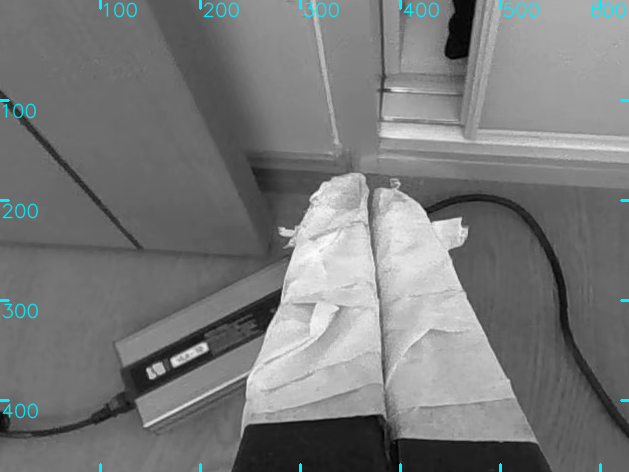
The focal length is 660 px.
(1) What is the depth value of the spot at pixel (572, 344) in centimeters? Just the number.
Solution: 74
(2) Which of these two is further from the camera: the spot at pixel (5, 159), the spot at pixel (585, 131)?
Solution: spot at pixel (585, 131)
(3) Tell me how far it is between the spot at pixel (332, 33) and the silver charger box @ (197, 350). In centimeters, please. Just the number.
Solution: 37
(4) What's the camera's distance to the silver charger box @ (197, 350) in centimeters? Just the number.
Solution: 73
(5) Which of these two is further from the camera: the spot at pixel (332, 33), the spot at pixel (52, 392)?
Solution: spot at pixel (52, 392)
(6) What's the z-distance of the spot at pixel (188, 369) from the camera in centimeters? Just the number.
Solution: 72
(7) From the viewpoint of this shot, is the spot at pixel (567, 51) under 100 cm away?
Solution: Yes
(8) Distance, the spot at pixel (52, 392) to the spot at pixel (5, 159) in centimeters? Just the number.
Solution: 31
